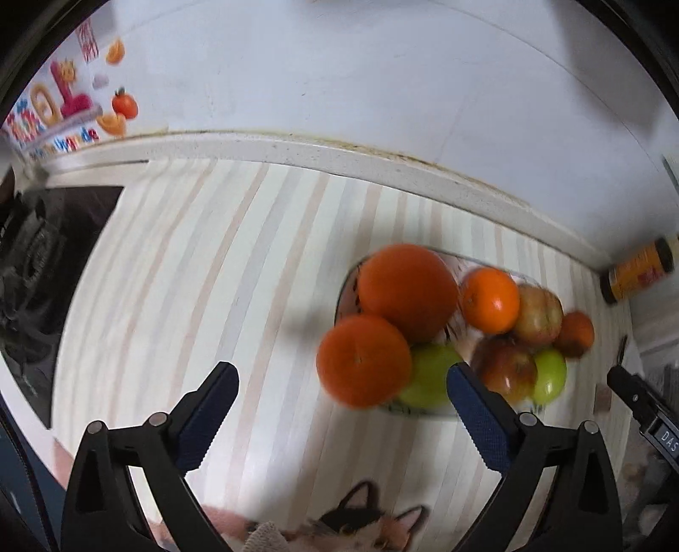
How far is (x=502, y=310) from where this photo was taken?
193mm

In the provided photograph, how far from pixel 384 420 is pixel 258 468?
124 mm

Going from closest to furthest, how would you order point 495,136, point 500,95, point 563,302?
point 500,95 → point 495,136 → point 563,302

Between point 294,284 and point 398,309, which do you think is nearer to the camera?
point 398,309

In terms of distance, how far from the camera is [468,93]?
0.553 ft

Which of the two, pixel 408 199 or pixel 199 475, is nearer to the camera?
pixel 199 475

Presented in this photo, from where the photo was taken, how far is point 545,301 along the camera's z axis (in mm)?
191

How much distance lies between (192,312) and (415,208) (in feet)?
0.901

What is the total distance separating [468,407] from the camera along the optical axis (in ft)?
0.282

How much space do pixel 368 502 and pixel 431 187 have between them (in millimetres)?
348

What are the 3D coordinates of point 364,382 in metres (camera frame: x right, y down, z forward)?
(0.014, 0.057, 0.150)

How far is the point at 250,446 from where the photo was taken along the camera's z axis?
19.2 cm

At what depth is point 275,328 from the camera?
23.3 centimetres

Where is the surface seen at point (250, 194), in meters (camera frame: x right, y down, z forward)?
(-0.108, -0.112, 0.282)

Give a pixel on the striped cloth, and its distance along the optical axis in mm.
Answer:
[204,297], 236 mm

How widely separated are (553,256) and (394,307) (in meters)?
0.318

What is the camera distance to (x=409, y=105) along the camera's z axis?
0.203 meters

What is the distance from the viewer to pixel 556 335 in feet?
0.620
